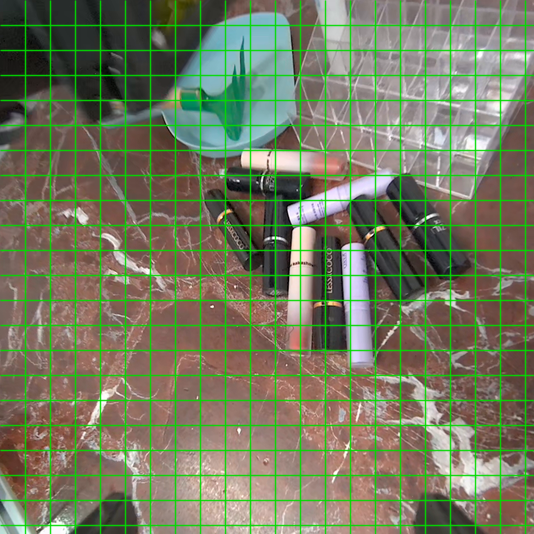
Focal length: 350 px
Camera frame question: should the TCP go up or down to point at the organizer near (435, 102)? For the fingers to point right at the organizer near (435, 102), the wrist-cam view says move up.
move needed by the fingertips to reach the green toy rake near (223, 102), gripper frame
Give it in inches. Expressed in the hand's own frame, the displacement to the green toy rake near (223, 102) is 2.0 inches to the left, 4.0 inches up and 12.8 inches forward.
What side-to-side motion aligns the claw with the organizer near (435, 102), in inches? To be in line with the organizer near (435, 102), the fingertips should slide 4.5 inches to the right.
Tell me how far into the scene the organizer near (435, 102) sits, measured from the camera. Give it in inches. The organizer near (435, 102) sits 9.9 inches from the camera.
